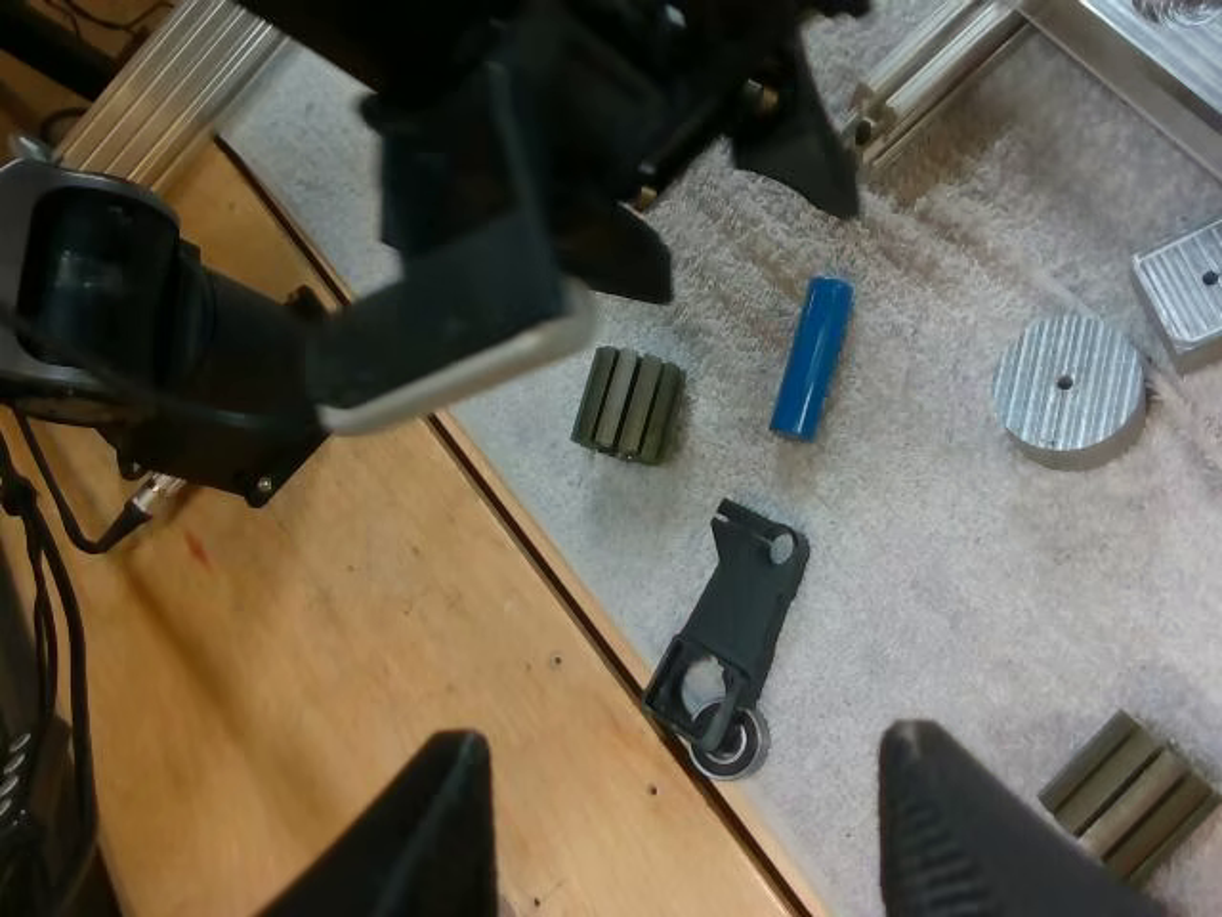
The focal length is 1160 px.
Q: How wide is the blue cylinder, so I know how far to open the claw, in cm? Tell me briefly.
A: roughly 1.8 centimetres
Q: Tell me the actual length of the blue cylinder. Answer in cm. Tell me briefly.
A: Roughly 6.5 centimetres at its longest.
